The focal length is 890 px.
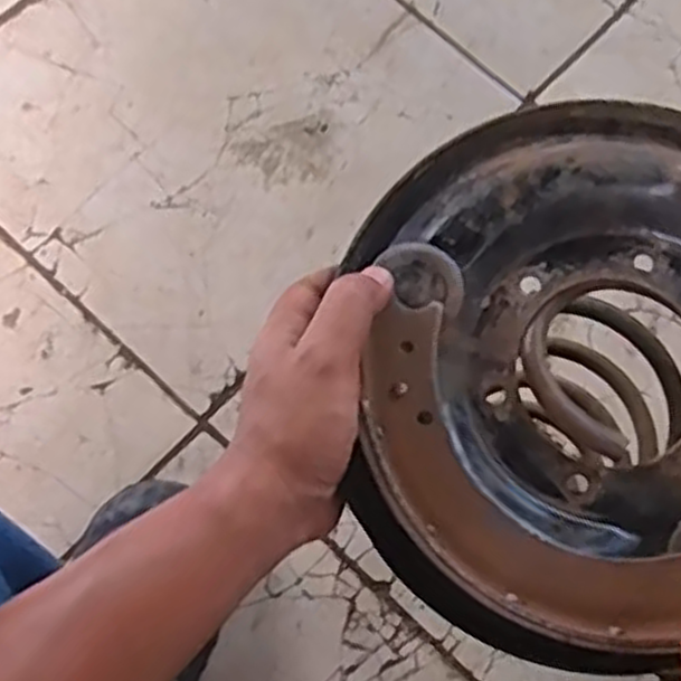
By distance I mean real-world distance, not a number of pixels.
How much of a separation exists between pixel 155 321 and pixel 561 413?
17.52 inches

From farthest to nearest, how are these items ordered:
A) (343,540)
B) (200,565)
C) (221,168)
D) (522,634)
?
(221,168) → (343,540) → (522,634) → (200,565)

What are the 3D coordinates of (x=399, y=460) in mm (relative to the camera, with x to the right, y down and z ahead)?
(26, 53, 391)

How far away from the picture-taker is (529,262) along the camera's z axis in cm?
43.6

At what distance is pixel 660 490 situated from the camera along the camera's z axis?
0.41 meters

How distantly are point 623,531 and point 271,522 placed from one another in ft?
0.56

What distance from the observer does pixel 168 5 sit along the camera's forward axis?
34.06 inches

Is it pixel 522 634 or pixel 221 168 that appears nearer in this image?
pixel 522 634

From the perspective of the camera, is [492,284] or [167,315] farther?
[167,315]

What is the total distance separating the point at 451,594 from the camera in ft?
1.29

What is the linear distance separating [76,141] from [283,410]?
21.46 inches

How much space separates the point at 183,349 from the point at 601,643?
47.6cm

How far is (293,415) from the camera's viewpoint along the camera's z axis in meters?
0.36

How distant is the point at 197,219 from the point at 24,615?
51.7cm

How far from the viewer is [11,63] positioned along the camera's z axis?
85.8cm

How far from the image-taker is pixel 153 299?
30.44 inches

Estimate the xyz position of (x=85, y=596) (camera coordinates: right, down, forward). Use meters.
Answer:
(-0.093, 0.094, 0.329)

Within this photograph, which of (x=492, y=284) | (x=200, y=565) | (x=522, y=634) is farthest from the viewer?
(x=492, y=284)

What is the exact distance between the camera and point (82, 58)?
33.66 inches

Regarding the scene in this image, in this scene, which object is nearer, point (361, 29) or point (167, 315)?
point (167, 315)

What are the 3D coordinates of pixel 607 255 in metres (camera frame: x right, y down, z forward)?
(0.132, -0.042, 0.436)

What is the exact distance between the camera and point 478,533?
1.242 feet

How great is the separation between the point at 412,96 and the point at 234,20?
0.18 m
